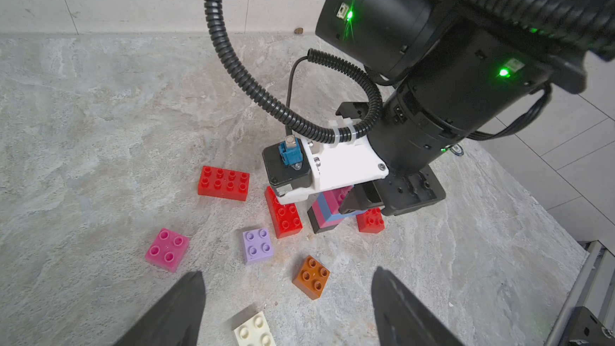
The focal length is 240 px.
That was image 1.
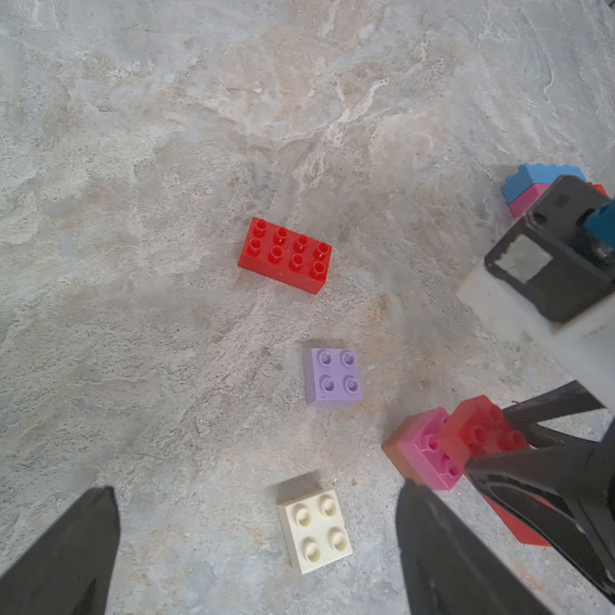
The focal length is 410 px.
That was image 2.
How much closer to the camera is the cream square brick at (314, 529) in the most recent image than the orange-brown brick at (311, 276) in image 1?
0.046 metres
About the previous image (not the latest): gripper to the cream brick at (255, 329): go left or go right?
left
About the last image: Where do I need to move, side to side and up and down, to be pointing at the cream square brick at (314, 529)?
0.031 metres right, then 0.133 metres down
